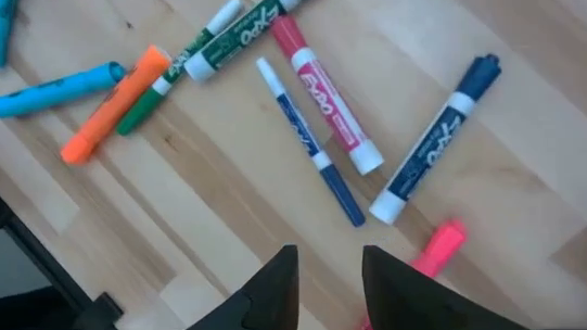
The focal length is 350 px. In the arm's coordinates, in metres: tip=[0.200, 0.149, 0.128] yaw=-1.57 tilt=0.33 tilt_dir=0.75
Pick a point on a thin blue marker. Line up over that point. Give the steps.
Thin blue marker: pixel (332, 177)
Going straight down, the gripper lands at: (356, 200)
Gap right in the picture ≈ -0.016 m
Gap up in the picture ≈ 0.016 m
Picture right, in the arm's axes = (cos(yaw), sin(yaw)) = (cos(-1.57), sin(-1.57)) = (0.001, -1.000)
Picture up, in the arm's axes = (-sin(yaw), cos(yaw)) = (1.000, 0.001)
Move = gap right × picture right + gap up × picture up = -0.016 × (0.001, -1.000) + 0.016 × (1.000, 0.001) = (0.016, 0.016) m
Target = tip + move = (0.200, 0.149) + (0.016, 0.016) = (0.216, 0.165) m
Distance to move = √(0.016² + 0.016²) = 0.023 m
Already lined up (within 0.02 m)? 0.023 ≥ 0.02, so no
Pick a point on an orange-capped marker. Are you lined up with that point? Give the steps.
Orange-capped marker: pixel (154, 62)
Going straight down, the gripper lands at: (356, 200)
Gap right in the picture ≈ -0.147 m
Gap up in the picture ≈ 0.098 m
Picture right, in the arm's axes = (cos(yaw), sin(yaw)) = (cos(-1.57), sin(-1.57)) = (0.001, -1.000)
Picture up, in the arm's axes = (-sin(yaw), cos(yaw)) = (1.000, 0.001)
Move = gap right × picture right + gap up × picture up = -0.147 × (0.001, -1.000) + 0.098 × (1.000, 0.001) = (0.098, 0.147) m
Target = tip + move = (0.200, 0.149) + (0.098, 0.147) = (0.298, 0.296) m
Distance to move = √(0.098² + 0.147²) = 0.177 m
Lined up (within 0.02 m)? 0.177 ≥ 0.02, so no
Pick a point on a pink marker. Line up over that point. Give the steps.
Pink marker: pixel (354, 140)
Going straight down, the gripper lands at: (356, 200)
Gap right in the picture ≈ -0.002 m
Gap up in the picture ≈ 0.040 m
Picture right, in the arm's axes = (cos(yaw), sin(yaw)) = (cos(-1.57), sin(-1.57)) = (0.001, -1.000)
Picture up, in the arm's axes = (-sin(yaw), cos(yaw)) = (1.000, 0.001)
Move = gap right × picture right + gap up × picture up = -0.002 × (0.001, -1.000) + 0.040 × (1.000, 0.001) = (0.040, 0.002) m
Target = tip + move = (0.200, 0.149) + (0.040, 0.002) = (0.240, 0.151) m
Distance to move = √(0.040² + 0.002²) = 0.040 m
Already lined up (within 0.02 m)? 0.040 ≥ 0.02, so no
